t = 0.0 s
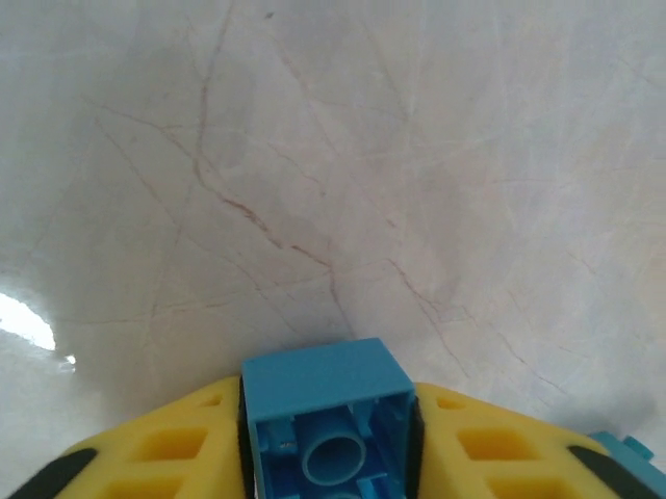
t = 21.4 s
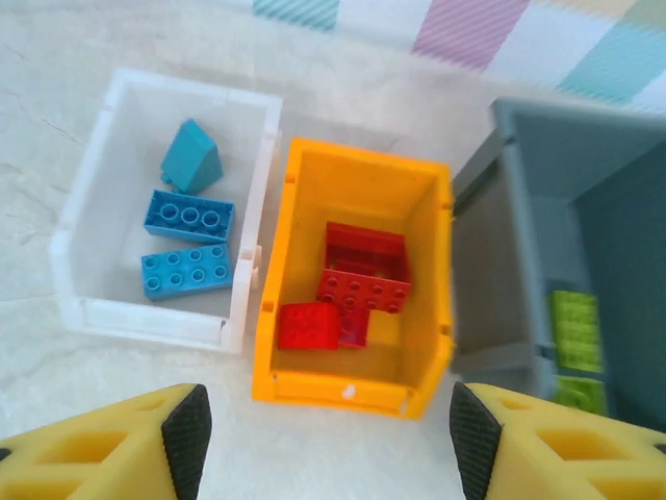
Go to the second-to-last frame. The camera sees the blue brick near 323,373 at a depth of 9 cm.
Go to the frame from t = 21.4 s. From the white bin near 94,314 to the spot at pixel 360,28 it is 37 cm.
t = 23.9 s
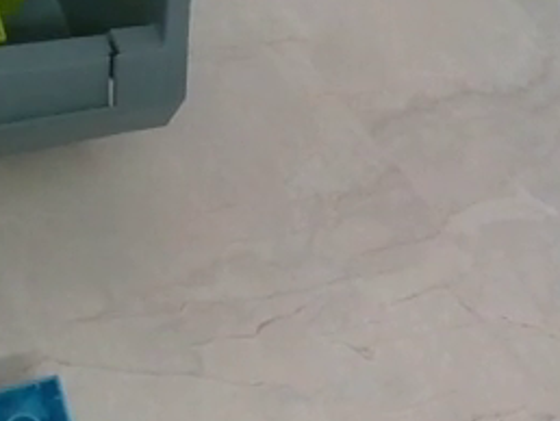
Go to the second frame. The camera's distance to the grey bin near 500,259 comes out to 27 cm.
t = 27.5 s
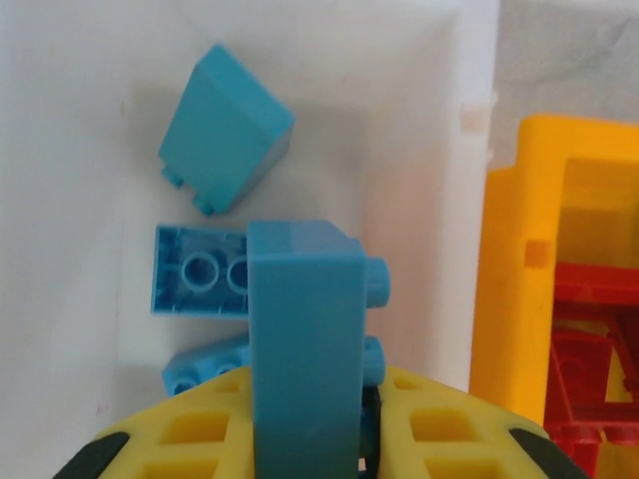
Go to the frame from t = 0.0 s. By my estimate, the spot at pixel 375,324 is 10 cm from the camera.
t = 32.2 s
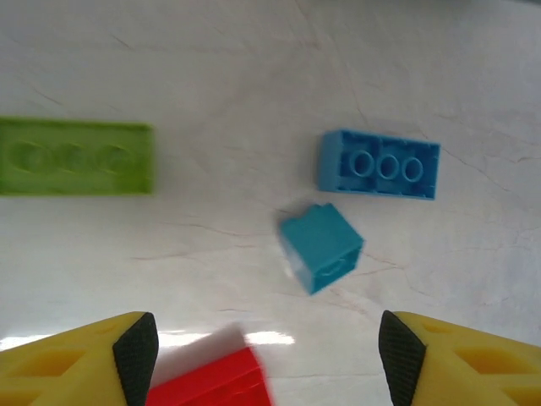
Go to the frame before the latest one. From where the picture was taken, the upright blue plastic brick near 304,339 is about 6 cm away.
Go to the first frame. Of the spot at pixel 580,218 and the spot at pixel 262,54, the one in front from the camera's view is the spot at pixel 262,54.
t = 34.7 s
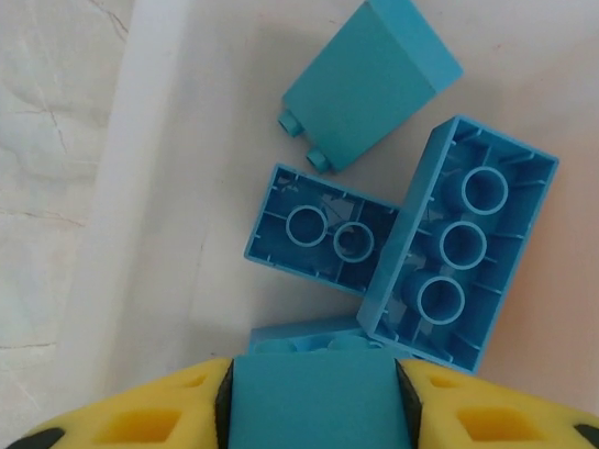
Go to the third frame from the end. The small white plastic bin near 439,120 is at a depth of 11 cm.
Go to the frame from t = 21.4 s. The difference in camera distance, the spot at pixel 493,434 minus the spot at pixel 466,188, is -24 cm.
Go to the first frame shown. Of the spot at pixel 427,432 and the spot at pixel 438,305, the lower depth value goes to the spot at pixel 427,432.
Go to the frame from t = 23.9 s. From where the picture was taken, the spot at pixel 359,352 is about 38 cm away.
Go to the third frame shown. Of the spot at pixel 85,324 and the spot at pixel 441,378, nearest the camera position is the spot at pixel 85,324.
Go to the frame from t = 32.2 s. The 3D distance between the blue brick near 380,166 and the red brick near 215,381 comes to 14 cm.
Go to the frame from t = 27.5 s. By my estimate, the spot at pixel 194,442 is 7 cm from the camera.
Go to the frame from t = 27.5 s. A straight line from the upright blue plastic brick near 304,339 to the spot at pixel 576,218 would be 17 cm long.
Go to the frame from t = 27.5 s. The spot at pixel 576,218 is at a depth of 18 cm.
